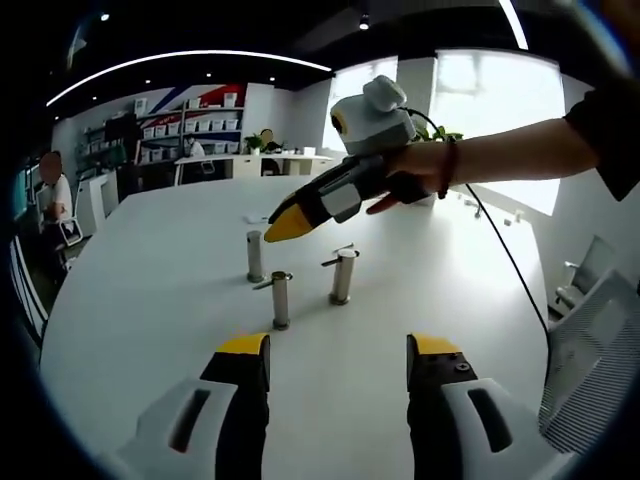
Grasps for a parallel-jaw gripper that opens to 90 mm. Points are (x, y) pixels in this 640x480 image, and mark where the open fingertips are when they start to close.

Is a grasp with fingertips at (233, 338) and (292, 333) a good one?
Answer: No

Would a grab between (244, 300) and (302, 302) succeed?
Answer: Yes

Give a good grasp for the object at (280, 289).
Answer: [[241, 322], [301, 283]]

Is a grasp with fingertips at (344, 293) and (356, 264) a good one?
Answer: Yes

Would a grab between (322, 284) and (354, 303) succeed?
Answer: No

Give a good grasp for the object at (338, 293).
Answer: [[303, 277], [369, 277]]

